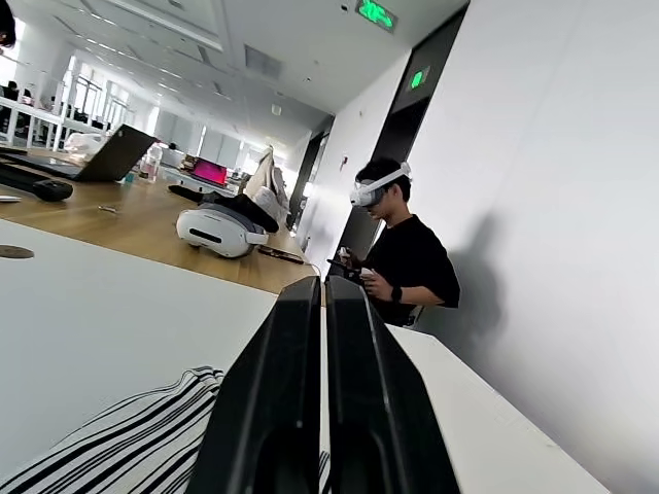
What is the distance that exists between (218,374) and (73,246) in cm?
34.8

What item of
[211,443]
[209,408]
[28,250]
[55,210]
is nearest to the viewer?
[211,443]

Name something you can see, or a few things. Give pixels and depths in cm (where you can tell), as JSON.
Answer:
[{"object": "green ceiling sign", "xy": [375, 15]}, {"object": "white headset", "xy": [218, 228], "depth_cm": 71.5}]

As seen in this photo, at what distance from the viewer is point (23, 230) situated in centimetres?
46.3

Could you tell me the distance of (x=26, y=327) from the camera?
0.922 feet

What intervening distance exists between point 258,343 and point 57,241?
571 mm

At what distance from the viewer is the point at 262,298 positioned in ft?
1.84

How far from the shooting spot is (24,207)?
562 millimetres

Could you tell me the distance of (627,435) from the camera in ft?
2.49

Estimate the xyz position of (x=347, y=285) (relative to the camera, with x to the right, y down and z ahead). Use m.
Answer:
(0.005, 0.005, 0.087)

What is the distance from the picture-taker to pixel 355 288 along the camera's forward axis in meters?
0.09

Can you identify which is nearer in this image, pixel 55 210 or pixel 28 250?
pixel 28 250

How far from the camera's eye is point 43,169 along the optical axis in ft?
2.91

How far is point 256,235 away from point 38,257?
431mm

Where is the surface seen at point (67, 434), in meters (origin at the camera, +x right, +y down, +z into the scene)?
(-0.172, 0.111, 0.204)

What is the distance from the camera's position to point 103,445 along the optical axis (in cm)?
20.4

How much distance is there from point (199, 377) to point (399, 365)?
288 millimetres

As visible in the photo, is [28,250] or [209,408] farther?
[28,250]
